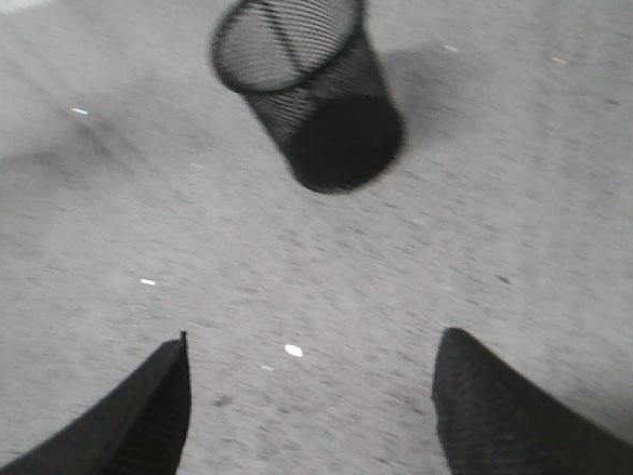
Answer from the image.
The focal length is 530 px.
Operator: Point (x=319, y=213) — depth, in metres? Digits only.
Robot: 0.330
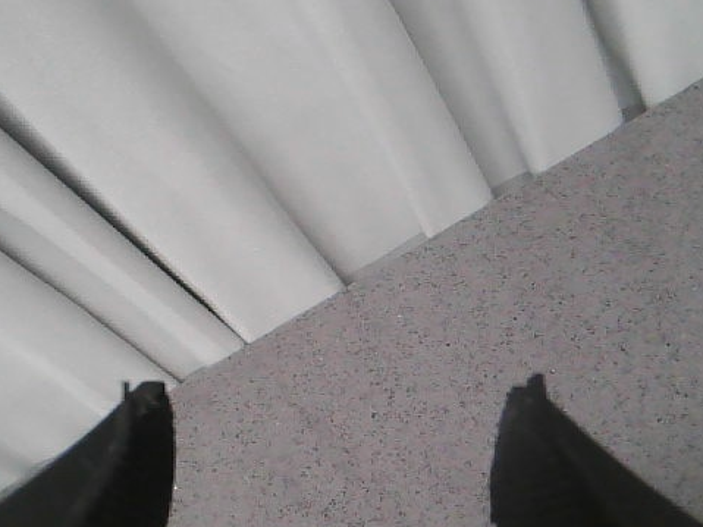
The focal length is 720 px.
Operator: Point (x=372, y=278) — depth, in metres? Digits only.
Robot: 0.660
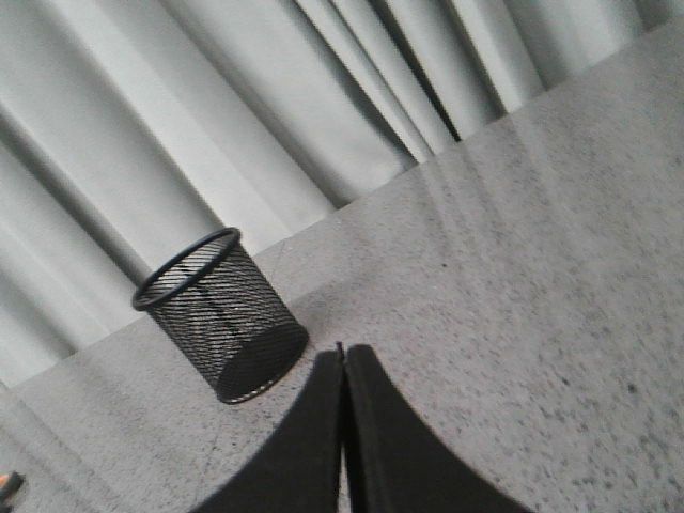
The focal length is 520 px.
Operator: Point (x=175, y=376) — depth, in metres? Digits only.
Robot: 0.468
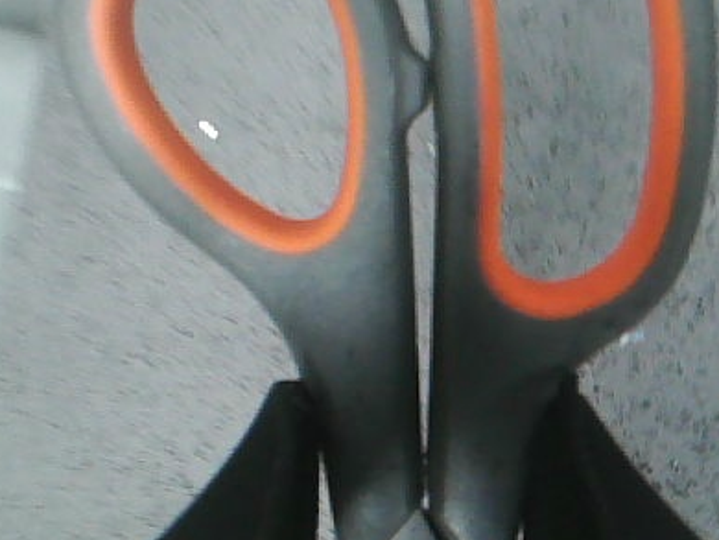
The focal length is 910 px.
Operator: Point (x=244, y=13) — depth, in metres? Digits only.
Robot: 0.365
